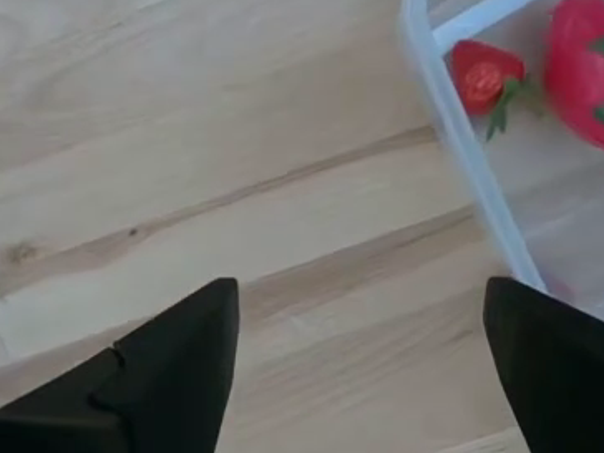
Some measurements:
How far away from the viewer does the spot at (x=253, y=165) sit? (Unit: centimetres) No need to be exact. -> 26
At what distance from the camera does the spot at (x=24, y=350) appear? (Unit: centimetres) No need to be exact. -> 28
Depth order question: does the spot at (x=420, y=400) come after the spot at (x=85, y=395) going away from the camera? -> yes
